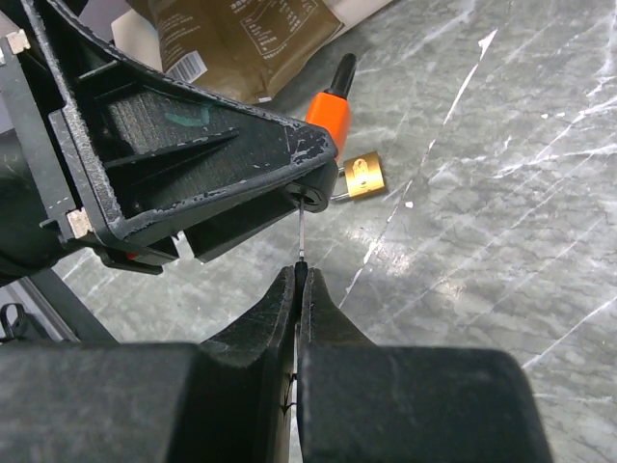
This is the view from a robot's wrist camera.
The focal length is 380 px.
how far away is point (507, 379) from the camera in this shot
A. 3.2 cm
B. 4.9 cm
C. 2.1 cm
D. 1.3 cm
A.
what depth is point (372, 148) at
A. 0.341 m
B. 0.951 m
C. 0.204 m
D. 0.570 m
A.
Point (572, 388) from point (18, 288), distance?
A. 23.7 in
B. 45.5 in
A.
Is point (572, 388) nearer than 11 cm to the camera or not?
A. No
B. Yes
A.
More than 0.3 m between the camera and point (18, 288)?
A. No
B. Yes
B.
